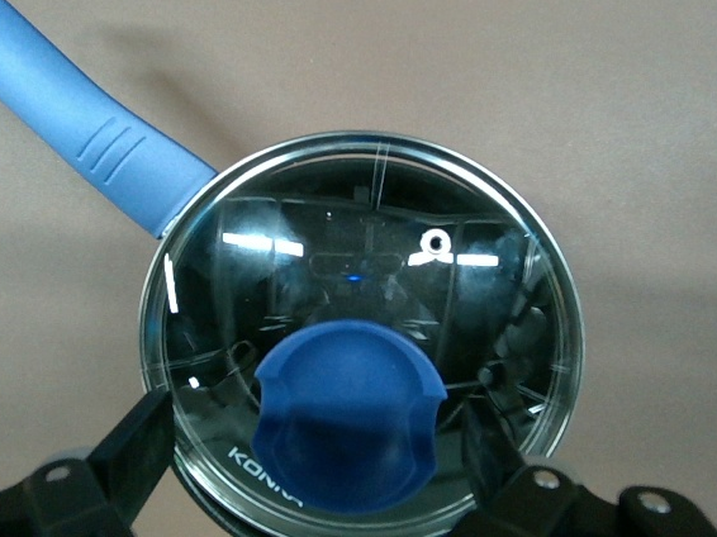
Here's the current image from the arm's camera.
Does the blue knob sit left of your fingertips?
no
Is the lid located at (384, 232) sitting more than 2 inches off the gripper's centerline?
yes
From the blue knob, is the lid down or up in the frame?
up
